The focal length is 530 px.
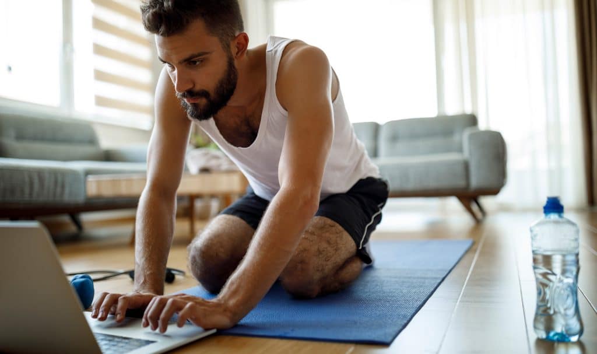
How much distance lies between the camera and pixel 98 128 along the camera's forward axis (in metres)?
4.50

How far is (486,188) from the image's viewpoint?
3287 millimetres

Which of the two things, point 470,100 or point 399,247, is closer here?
point 399,247

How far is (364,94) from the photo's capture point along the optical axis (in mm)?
5242

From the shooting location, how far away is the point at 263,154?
4.35 feet

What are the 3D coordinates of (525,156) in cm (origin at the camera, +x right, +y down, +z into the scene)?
(199, -18, 463)

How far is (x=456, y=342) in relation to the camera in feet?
2.78

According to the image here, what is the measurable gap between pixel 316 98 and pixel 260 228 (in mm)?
292

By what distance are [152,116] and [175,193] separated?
3989mm

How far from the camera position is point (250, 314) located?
1099mm

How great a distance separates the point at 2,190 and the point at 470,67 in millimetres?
3902

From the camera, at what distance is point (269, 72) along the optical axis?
4.02 feet

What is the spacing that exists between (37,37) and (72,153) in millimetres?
914

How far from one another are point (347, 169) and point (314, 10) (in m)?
4.26

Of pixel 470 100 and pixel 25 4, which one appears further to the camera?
pixel 470 100

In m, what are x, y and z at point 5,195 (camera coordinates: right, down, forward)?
(-1.41, 0.09, 2.54)

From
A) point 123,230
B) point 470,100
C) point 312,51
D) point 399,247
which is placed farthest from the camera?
point 470,100

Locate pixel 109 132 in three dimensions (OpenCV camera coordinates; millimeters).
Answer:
(-1656, -388, 4621)

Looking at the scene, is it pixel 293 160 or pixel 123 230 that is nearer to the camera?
pixel 293 160

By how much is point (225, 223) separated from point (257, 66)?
0.46 m

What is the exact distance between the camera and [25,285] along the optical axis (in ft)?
2.44

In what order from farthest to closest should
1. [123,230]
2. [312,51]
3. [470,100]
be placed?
[470,100] → [123,230] → [312,51]

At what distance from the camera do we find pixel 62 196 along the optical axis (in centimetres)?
287
